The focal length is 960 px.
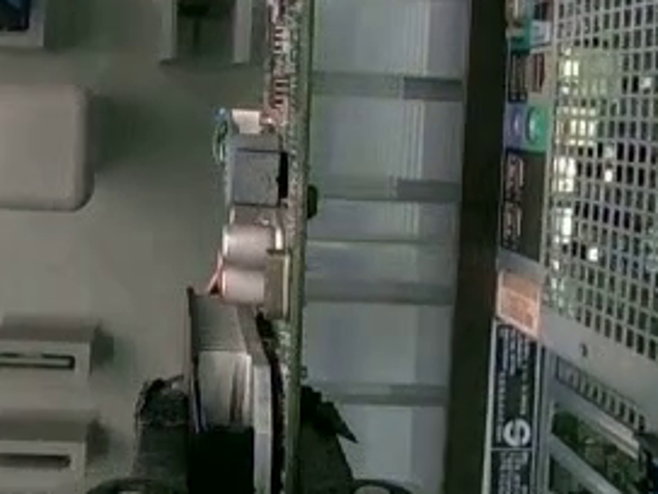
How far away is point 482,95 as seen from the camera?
356 millimetres

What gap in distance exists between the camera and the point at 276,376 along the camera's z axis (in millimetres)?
139

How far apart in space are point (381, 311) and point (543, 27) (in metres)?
0.12

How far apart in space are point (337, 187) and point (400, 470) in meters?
0.11

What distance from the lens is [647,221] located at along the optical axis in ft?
0.85

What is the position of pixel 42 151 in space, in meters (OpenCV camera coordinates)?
(-0.064, -0.021, 0.208)

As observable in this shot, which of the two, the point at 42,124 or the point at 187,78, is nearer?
the point at 42,124

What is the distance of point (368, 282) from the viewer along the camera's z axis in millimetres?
377

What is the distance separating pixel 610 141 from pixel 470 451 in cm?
14.9

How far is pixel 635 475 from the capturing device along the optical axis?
0.873 ft

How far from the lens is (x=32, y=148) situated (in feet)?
0.68

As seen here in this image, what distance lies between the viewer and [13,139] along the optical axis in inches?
8.14

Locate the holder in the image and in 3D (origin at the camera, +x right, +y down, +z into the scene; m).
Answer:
(119, 255), at (-0.078, 0.003, 0.353)

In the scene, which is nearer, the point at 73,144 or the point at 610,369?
the point at 73,144

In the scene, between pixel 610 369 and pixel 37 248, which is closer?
pixel 610 369

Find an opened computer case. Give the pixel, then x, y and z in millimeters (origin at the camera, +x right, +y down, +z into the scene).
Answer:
(627,148), at (79, -27, 268)

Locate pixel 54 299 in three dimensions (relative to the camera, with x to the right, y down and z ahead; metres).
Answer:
(-0.103, 0.020, 0.351)

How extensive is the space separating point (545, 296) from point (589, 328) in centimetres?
3.2

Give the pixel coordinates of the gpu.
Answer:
(267,173)

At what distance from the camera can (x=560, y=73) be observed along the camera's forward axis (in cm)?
31.0
